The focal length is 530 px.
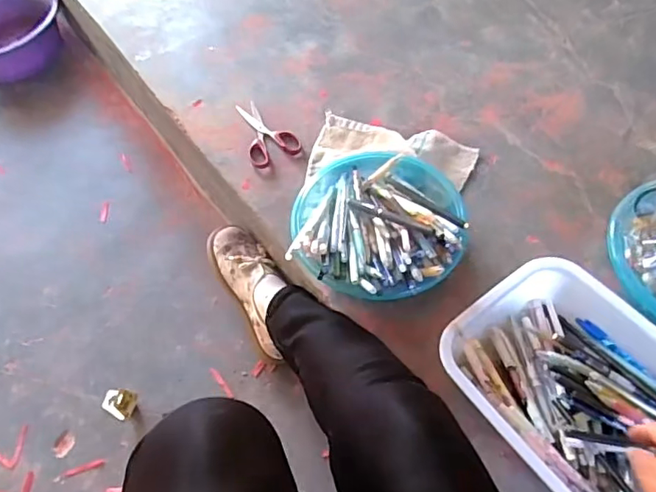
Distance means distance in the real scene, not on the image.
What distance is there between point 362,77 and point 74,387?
2.341 ft

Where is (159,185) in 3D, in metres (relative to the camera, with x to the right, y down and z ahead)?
(-0.350, -0.125, 1.091)

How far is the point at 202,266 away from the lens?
0.97m

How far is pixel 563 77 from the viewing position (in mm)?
935

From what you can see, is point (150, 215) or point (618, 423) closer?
point (618, 423)

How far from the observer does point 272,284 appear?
0.83 metres

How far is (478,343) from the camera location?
66.3cm

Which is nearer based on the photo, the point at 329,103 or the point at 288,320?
the point at 288,320

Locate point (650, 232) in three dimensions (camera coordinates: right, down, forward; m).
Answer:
(0.389, -0.016, 0.668)

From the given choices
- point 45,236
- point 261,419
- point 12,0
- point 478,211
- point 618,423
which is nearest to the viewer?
point 261,419

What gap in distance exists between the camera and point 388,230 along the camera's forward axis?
0.69 metres

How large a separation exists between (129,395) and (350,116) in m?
0.57

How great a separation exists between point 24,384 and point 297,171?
56.6 centimetres

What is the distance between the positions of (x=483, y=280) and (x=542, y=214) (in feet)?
0.50

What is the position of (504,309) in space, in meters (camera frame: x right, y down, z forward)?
(0.226, 0.082, 0.697)

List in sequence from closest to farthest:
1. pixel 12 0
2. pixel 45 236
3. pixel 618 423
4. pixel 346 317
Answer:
1. pixel 618 423
2. pixel 346 317
3. pixel 45 236
4. pixel 12 0

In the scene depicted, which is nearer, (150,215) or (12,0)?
(150,215)

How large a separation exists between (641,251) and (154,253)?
78.2 centimetres

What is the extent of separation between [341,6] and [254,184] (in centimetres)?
45.5

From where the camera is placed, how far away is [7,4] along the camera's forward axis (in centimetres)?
124.7

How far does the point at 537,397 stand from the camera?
61.8 centimetres

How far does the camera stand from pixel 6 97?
3.895ft

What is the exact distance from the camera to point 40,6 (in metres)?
1.29
